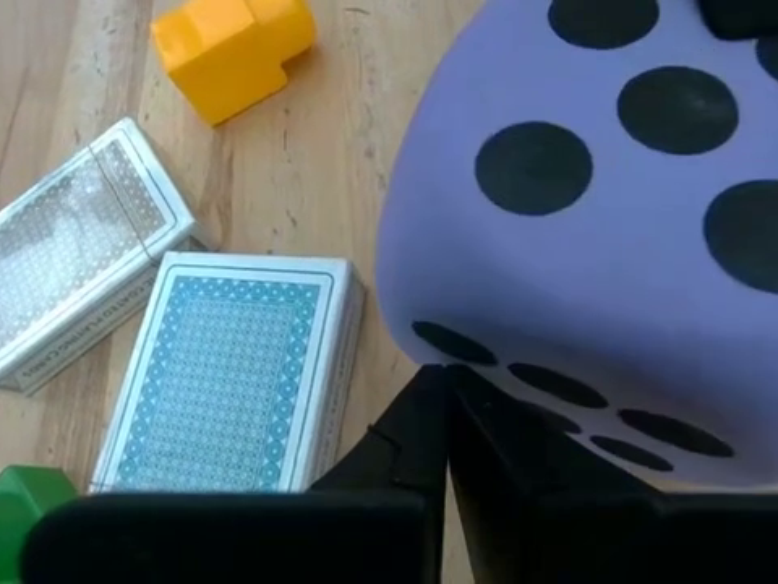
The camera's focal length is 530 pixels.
**Question:** If someone blew on the white card pack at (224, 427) from the side facing the middle of the photo, which way would it drift in the image, left or right?
**Answer:** left

**Question:** Would a gripper moving from the white card pack to the purple die at (642, 234) need to go leftward in the frame?
**Answer:** no

**Question:** Suppose someone stood far beyond both objects, looking straight back toward the camera. Which would be nearer to them, the purple die at (642, 234) or the white card pack?
**Answer:** the white card pack

**Question:** Pulling a blind down over this picture from the top, which disappears first: the white card pack or the purple die at (642, 234)?
**Answer:** the purple die

